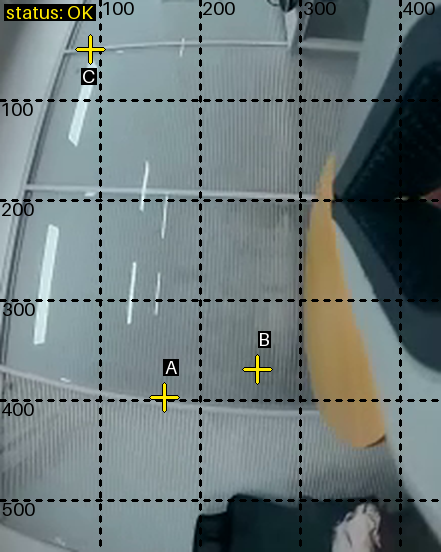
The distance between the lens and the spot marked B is 5.1 feet.
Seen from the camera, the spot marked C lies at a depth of 5.5 feet.
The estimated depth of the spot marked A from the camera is 5.1 feet.
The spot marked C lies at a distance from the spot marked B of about 7.7 feet.
